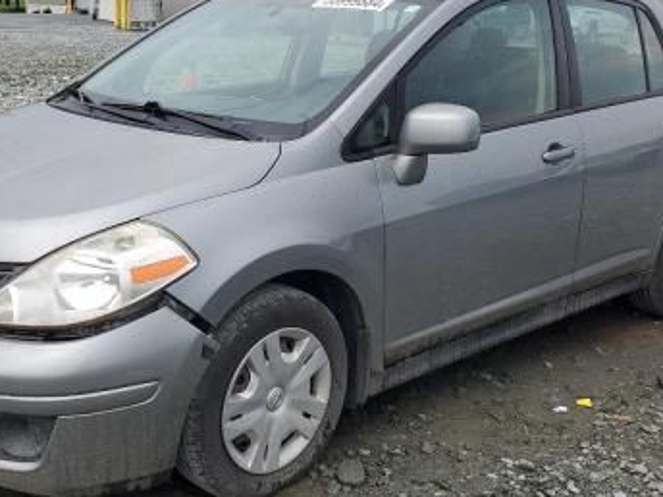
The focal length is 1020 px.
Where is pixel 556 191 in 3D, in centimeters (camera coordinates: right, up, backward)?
(93, 24, -432)

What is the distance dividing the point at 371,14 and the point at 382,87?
20.8 inches

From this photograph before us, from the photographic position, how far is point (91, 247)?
297cm

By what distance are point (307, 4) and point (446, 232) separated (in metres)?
1.21

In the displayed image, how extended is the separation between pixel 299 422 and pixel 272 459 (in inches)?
6.1

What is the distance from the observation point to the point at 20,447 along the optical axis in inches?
116

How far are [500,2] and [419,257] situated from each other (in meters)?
1.23

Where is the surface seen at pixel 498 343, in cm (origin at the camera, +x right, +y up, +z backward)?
(69, -40, -433)

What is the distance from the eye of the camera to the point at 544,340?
5095 mm

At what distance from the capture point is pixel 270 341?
3.27 m

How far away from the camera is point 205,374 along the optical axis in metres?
3.08

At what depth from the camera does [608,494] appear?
12.0ft

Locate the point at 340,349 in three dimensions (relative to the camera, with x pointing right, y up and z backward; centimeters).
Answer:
(3, -35, -353)

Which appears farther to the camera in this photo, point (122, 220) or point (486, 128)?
point (486, 128)

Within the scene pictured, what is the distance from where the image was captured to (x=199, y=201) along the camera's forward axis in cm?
316

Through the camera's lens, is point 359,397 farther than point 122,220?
Yes

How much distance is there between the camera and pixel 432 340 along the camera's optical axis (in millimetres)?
3951

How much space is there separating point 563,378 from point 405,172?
154 centimetres

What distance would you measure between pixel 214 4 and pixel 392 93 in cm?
142

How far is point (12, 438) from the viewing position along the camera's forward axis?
9.63 feet

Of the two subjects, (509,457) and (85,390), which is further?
(509,457)
